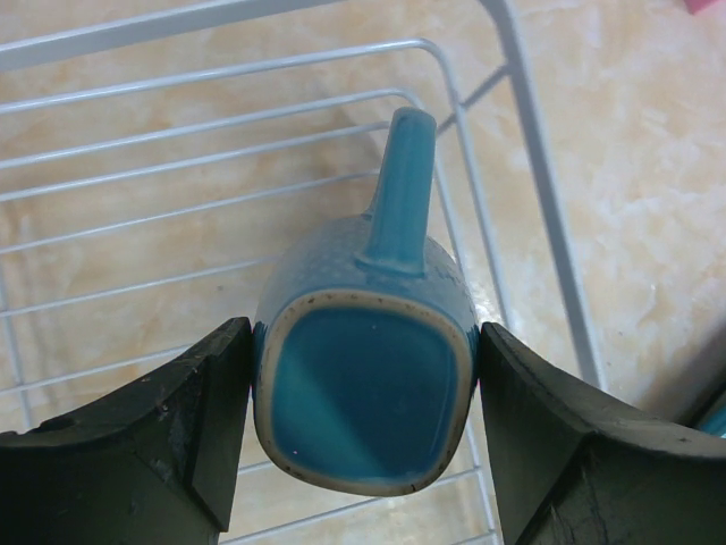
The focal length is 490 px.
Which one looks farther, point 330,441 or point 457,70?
point 457,70

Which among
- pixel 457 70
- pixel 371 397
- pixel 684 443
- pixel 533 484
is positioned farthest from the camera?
pixel 457 70

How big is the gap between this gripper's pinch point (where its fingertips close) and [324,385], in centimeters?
3.8

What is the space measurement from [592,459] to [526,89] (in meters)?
0.244

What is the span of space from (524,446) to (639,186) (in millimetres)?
229

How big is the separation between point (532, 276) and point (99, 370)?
22.6 centimetres

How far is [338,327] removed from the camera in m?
0.111

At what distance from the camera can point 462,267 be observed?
259 millimetres

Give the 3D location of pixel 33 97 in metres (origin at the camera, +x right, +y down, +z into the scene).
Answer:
(-0.165, -0.088, 0.244)

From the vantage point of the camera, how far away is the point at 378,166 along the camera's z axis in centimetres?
25.9

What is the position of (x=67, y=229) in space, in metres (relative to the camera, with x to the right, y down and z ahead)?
(-0.147, -0.021, 0.242)

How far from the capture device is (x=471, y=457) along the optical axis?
256 mm

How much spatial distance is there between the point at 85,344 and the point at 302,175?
136mm

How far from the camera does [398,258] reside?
4.80 inches

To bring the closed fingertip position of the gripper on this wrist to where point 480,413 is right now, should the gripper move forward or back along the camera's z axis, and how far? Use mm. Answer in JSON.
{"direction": "forward", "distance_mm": 108}

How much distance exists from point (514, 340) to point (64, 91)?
0.250m

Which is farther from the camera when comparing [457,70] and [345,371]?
[457,70]

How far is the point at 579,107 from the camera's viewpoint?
27.2 centimetres

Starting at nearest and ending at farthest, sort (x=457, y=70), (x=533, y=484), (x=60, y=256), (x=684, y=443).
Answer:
(x=684, y=443) < (x=533, y=484) < (x=60, y=256) < (x=457, y=70)

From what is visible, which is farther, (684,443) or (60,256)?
(60,256)

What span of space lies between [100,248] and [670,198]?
1.011ft

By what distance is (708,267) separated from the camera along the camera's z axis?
0.900 feet

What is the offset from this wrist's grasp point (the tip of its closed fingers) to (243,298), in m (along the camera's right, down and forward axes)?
(-0.061, -0.006, 0.100)

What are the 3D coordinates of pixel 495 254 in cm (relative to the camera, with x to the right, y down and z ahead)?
(7.1, -0.9, 26.3)

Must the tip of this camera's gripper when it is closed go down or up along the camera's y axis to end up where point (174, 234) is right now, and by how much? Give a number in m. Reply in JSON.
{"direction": "up", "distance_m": 0.039}

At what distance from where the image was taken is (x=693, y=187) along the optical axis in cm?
27.6

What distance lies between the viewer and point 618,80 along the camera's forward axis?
27.5 cm
